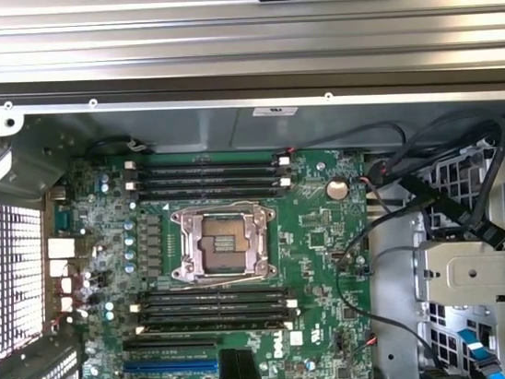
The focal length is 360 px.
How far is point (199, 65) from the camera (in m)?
0.39
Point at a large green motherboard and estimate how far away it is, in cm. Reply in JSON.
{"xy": [213, 251], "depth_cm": 35.4}
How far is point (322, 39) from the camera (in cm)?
38.8
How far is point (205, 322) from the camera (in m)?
0.35
